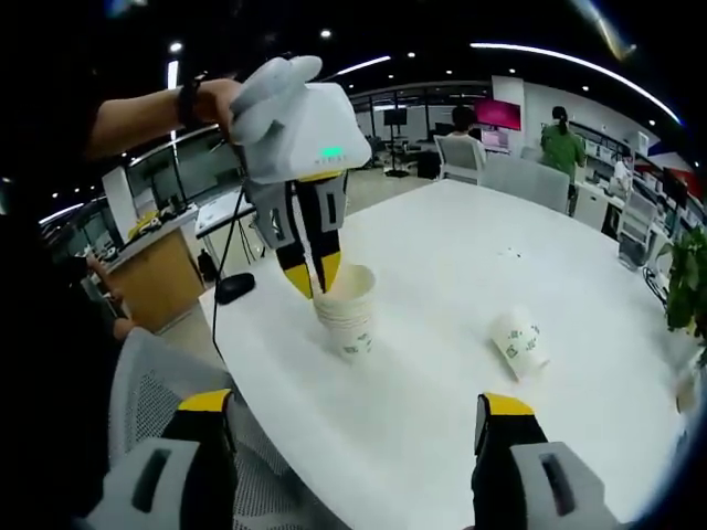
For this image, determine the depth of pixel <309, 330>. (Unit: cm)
35.8
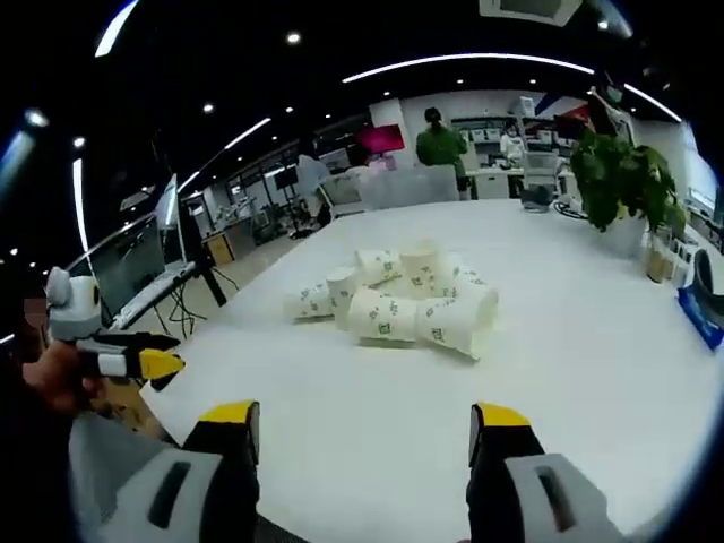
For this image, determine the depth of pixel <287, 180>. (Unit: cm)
366.3
